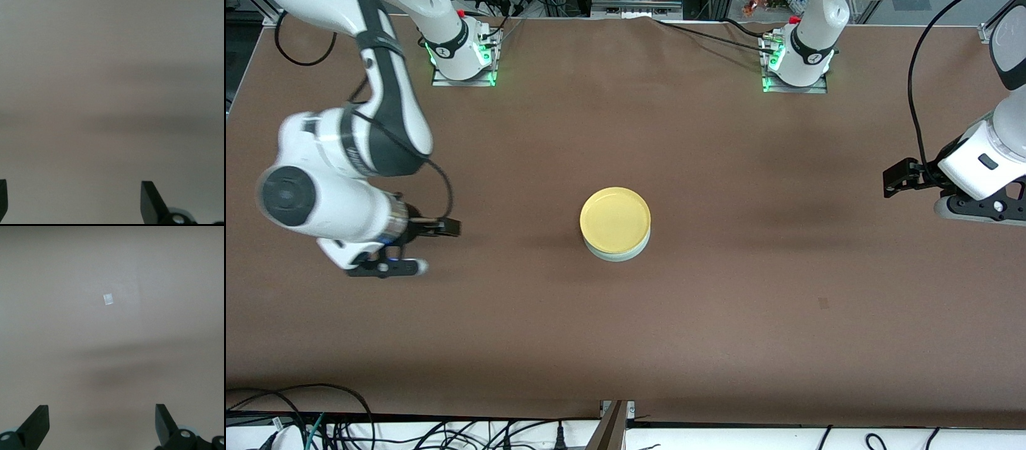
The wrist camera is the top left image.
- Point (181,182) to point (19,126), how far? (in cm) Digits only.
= 33.1
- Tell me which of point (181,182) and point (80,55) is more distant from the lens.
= point (181,182)
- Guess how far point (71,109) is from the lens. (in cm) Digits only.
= 40.0
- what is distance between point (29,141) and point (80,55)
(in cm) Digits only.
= 18.4
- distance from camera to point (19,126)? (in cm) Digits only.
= 40.3
